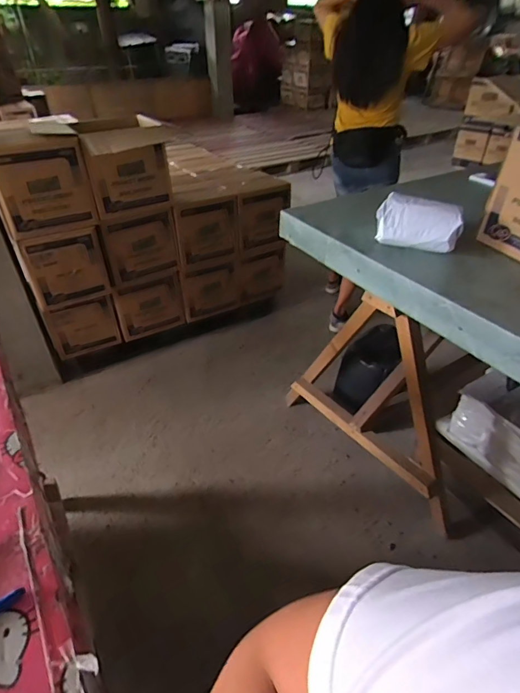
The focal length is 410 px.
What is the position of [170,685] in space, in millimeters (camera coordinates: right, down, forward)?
(-250, 944, 1103)

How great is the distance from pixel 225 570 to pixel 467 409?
954 mm

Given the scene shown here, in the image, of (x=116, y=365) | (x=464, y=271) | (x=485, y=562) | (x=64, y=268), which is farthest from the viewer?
(x=116, y=365)

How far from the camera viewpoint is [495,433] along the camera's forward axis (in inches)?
51.29

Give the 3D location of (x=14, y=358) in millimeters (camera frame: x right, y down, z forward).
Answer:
(-1013, 51, 1676)

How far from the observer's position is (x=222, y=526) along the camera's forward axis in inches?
53.02

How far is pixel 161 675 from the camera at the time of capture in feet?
3.65

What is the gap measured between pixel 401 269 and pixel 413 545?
2.797 feet

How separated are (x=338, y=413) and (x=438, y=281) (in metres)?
0.60

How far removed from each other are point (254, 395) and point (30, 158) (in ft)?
3.89

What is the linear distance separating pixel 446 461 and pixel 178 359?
1273mm

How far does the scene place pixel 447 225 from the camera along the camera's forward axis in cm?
96.5

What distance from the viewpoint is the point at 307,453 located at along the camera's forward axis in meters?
1.58

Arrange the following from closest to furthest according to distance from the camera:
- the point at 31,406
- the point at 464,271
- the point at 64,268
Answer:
1. the point at 464,271
2. the point at 64,268
3. the point at 31,406

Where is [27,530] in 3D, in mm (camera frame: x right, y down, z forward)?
(-266, 211, 460)

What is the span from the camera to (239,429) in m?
1.66

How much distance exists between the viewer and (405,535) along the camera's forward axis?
1.28 metres

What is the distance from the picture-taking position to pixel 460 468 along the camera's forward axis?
1.38 metres

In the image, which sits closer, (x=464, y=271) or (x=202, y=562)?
(x=464, y=271)

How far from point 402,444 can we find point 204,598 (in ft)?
2.84

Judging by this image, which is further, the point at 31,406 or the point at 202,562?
the point at 31,406

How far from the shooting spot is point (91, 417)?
1.73m

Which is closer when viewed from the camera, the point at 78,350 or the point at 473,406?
the point at 473,406
